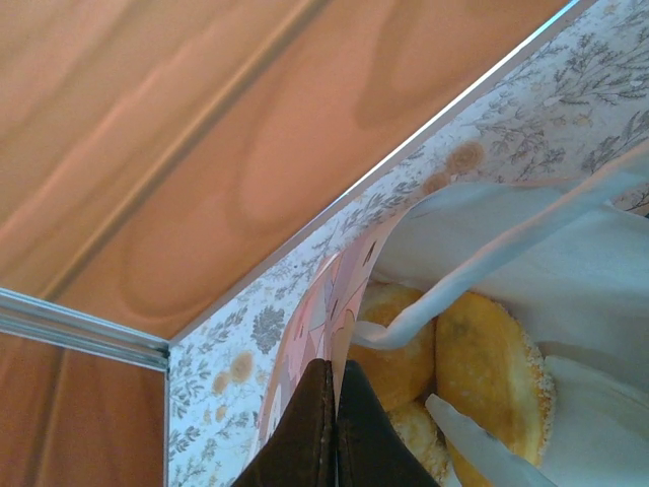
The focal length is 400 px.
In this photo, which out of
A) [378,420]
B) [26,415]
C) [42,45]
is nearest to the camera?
[378,420]

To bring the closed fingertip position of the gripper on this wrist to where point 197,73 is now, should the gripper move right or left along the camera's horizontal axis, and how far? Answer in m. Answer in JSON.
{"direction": "left", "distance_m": 0.132}

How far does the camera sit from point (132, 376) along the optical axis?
0.619m

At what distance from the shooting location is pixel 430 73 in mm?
458

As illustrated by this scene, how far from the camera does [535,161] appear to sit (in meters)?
0.358

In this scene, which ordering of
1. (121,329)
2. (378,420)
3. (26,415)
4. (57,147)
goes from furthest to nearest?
(121,329) → (26,415) → (57,147) → (378,420)

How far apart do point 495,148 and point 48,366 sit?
0.621 m

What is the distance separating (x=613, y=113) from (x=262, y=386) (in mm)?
436

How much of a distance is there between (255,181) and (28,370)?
0.385m

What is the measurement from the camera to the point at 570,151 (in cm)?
34.1

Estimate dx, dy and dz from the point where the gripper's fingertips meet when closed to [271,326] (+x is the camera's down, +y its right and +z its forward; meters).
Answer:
(0.070, -0.068, 0.392)

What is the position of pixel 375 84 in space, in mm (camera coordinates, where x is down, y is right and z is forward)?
(-181, 58, 453)

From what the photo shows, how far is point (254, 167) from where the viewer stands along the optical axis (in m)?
0.488

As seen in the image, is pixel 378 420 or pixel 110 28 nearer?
pixel 378 420

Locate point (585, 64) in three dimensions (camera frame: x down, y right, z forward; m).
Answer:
(-0.168, 0.245, 0.369)

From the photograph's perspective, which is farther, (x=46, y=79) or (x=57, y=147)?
(x=57, y=147)

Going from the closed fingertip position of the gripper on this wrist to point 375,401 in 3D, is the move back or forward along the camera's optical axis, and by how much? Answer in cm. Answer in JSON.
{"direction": "back", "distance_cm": 2.4}

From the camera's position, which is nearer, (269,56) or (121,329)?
(269,56)

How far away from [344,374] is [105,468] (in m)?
0.577

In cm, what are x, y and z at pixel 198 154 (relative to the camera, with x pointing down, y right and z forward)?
(-10.2, -14.7, 45.9)

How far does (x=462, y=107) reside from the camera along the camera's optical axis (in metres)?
0.454

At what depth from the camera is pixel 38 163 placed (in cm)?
41.7

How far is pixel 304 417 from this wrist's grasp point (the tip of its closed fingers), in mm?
30

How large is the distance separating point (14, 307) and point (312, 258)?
1.317 feet

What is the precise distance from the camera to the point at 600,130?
1.088 feet

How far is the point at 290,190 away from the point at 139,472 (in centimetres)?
43.6

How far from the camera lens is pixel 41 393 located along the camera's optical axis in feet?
1.657
